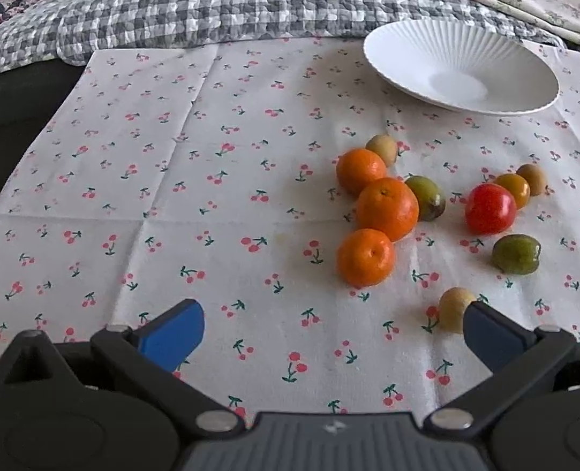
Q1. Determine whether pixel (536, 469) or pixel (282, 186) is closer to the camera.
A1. Pixel (536, 469) is nearer.

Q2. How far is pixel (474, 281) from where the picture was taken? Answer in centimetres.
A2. It's 24.3 centimeters away.

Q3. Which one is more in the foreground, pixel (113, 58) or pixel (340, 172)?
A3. Closer: pixel (340, 172)

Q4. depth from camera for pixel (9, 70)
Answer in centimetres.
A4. Pixel (9, 70) sits about 49.6 centimeters away.

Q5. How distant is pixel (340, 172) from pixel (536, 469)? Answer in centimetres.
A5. I get 25.6 centimeters.

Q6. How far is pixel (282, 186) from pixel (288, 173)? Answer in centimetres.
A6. They're about 1.6 centimeters apart.

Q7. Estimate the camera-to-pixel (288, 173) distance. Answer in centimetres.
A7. Maybe 32.3 centimeters.

